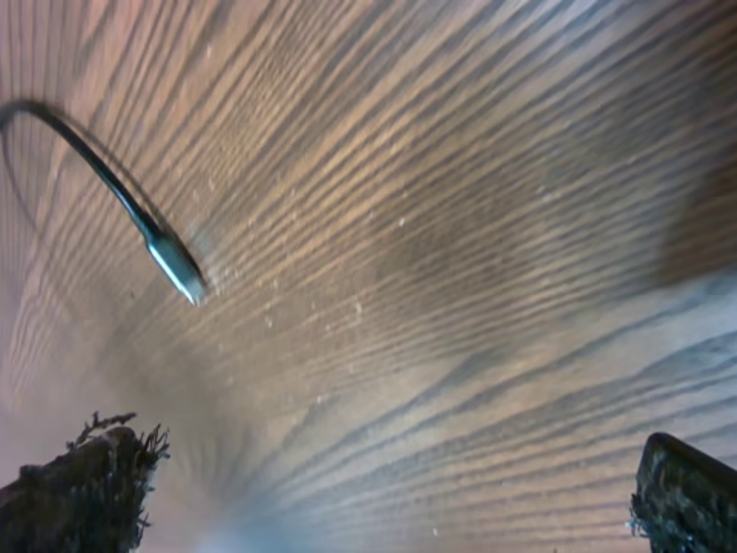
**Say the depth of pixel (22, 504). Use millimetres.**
68mm

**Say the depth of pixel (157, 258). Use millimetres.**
228mm

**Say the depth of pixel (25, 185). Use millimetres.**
276mm

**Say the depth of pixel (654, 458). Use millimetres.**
88mm

